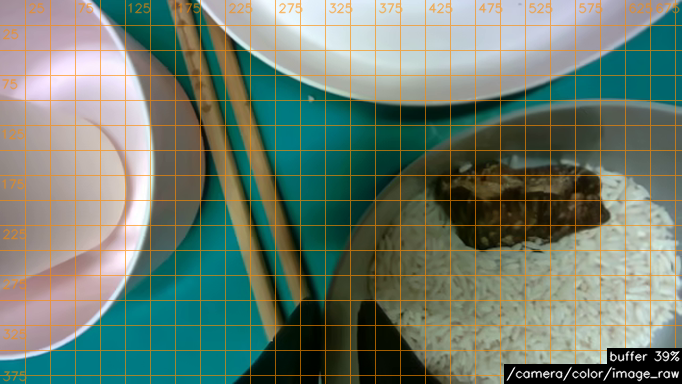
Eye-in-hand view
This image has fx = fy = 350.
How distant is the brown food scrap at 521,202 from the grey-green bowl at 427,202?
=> About 1.1 inches apart.
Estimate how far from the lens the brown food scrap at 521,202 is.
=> The depth is 3.8 inches.
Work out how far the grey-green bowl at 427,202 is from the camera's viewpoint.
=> That's 4.4 inches.
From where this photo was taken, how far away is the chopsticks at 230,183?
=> Close to 5.3 inches.
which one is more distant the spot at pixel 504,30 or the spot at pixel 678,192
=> The more distant is the spot at pixel 504,30.
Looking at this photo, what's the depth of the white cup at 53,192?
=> It's roughly 4.3 inches from the lens.
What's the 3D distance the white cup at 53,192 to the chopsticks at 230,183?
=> Around 2.2 inches.
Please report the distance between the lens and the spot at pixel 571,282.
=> The depth is 4.2 inches.
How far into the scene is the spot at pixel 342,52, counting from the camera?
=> It's roughly 4.8 inches from the lens.
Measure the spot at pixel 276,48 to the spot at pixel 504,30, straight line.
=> Straight line: 3.0 inches.
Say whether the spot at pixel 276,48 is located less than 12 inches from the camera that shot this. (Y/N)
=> Y
